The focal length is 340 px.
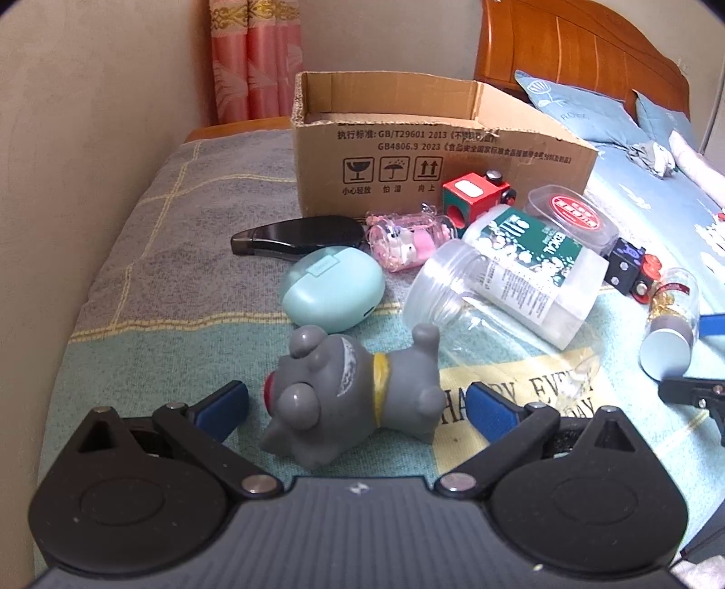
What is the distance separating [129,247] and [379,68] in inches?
49.59

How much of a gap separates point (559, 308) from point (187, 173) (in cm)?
33.5

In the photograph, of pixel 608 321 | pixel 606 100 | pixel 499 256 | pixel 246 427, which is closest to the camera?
pixel 246 427

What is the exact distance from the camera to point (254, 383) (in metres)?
0.155

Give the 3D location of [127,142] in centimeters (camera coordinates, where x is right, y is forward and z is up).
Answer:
(-23.4, 25.1, 16.4)

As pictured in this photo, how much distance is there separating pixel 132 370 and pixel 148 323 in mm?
32

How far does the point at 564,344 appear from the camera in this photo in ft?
0.524

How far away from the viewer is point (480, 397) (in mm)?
124

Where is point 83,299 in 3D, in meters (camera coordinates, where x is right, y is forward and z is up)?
(-0.200, 0.184, 0.004)

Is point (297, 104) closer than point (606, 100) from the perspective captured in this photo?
Yes

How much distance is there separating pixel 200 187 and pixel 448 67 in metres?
1.314

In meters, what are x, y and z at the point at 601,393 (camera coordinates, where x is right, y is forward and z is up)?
(0.140, 0.153, -0.051)

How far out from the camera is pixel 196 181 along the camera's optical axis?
0.278 meters

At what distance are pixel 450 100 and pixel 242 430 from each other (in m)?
0.460

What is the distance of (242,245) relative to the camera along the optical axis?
0.205 meters

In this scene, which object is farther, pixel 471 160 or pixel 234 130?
pixel 234 130

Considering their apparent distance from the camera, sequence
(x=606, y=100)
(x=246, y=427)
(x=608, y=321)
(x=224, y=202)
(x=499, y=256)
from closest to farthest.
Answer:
(x=246, y=427) → (x=499, y=256) → (x=608, y=321) → (x=224, y=202) → (x=606, y=100)

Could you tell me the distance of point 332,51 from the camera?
3.286 ft

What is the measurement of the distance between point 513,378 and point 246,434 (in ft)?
0.442

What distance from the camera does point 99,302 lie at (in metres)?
0.181

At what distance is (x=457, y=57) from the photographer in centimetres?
107.1

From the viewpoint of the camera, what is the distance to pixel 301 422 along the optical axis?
11.0 centimetres

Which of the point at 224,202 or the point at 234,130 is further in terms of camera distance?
the point at 234,130
